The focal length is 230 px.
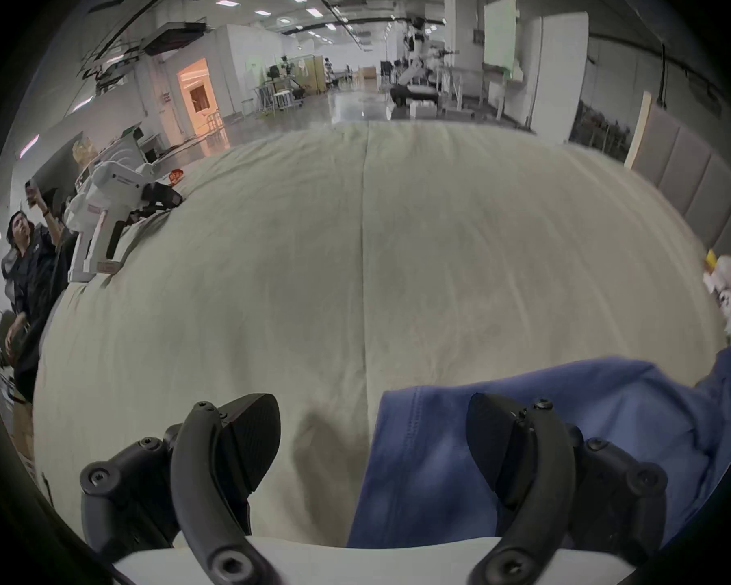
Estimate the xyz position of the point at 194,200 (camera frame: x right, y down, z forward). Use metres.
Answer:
(-0.303, -0.161, 0.312)

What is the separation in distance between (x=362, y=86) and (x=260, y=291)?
6021 millimetres

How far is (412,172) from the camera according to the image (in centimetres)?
26.8

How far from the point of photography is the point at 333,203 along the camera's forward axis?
0.233 meters

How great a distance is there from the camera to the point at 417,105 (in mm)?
2120

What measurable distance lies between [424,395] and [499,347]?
0.190 feet

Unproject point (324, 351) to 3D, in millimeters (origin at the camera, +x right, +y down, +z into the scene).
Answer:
(-25, 35, 135)

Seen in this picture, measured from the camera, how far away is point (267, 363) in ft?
0.436

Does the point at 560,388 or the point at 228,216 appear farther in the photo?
the point at 228,216

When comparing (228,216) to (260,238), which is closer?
(260,238)

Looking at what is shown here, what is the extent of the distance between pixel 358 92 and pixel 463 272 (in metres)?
5.615

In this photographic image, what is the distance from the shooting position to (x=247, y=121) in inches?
142.66

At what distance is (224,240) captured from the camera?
0.716 feet

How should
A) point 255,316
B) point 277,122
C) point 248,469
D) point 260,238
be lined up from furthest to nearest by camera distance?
point 277,122
point 260,238
point 255,316
point 248,469

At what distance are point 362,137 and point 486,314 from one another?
0.403 metres

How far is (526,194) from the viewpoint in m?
0.230

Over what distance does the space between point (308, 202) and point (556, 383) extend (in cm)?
27.9

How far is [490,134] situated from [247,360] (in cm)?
59.3

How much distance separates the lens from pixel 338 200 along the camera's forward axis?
23.6 cm

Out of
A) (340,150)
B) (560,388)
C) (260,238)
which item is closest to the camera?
(560,388)

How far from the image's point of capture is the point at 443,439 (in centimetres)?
9.5

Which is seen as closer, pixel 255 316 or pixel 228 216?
pixel 255 316

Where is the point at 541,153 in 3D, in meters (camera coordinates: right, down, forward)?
(0.376, -0.300, 0.336)
